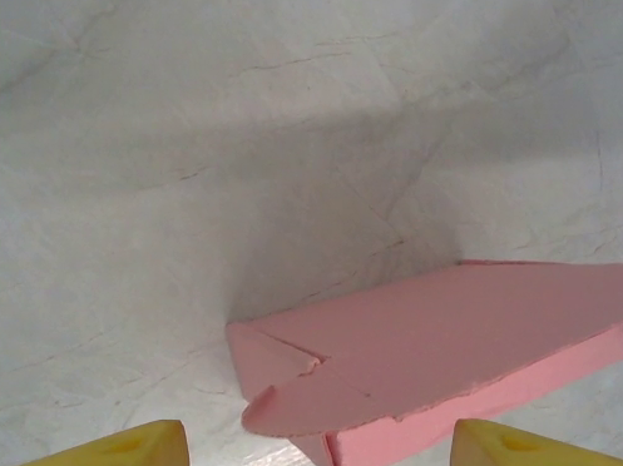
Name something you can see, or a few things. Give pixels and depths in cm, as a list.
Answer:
- paper box (448, 347): 15.8 cm

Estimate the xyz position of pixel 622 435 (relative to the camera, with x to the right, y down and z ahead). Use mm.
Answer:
(241, 157, 368)

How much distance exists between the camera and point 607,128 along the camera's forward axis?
368mm

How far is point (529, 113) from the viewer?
33.5 centimetres

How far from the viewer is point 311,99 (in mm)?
268

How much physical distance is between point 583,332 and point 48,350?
0.209m

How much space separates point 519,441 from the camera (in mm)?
77

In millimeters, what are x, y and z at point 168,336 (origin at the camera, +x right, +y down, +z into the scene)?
(-68, 49, 233)

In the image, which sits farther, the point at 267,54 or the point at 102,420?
the point at 267,54

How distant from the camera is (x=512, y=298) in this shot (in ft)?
0.672

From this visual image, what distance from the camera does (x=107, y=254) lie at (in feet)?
0.732

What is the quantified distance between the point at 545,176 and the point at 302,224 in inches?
7.33

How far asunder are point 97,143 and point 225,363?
0.393 feet

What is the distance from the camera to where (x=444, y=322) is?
18.8cm

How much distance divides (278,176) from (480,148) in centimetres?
13.9

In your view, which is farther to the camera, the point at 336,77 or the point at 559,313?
the point at 336,77

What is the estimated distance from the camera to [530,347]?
143 millimetres

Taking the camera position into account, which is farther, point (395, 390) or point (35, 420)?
point (35, 420)
